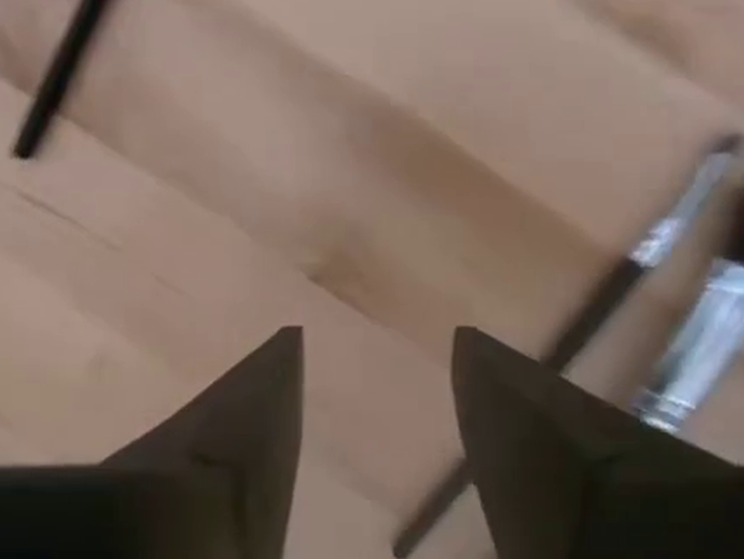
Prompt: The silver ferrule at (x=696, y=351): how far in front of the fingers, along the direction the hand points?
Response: Roughly 1.3 in.

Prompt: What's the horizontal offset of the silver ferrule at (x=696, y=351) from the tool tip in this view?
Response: Best guess: 3.4 in right.

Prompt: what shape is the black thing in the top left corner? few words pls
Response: long, thin and straight

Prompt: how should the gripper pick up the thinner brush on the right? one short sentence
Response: Close the jaws across its slim dark handle and keep off the bristles.

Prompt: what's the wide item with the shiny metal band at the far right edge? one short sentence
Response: It looks like a wide brush with a silver metal ferrule, partly cut off by the frame.

